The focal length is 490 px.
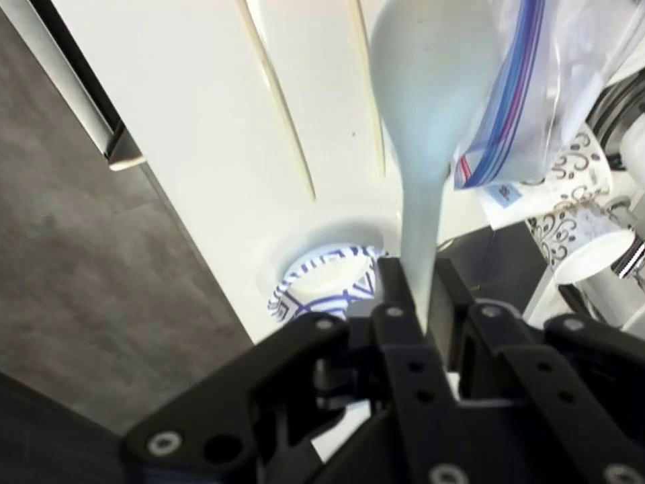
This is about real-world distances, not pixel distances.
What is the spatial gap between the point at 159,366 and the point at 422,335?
271.7cm

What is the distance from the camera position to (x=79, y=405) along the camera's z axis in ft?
8.75

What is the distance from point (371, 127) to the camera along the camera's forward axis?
1.381ft

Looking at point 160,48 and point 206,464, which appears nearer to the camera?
point 206,464

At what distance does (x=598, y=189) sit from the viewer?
1.521 ft

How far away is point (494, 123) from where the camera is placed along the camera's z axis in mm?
347

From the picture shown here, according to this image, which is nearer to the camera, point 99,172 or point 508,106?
point 508,106

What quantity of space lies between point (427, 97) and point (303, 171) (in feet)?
0.94

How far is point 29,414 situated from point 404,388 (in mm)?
3046

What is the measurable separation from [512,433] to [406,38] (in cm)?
11.3

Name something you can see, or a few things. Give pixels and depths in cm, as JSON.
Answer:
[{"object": "spoon", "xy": [428, 74], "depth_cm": 15.2}]

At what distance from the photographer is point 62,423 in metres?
2.78

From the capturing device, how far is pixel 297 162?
42.6 cm

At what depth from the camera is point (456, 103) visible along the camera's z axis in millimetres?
156

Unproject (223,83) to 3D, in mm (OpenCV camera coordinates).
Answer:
(-69, -110, 344)

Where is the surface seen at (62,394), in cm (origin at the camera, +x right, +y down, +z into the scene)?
(-132.0, 77.4, 251.1)

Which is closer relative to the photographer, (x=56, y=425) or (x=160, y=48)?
(x=160, y=48)

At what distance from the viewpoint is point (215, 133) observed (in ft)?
1.23
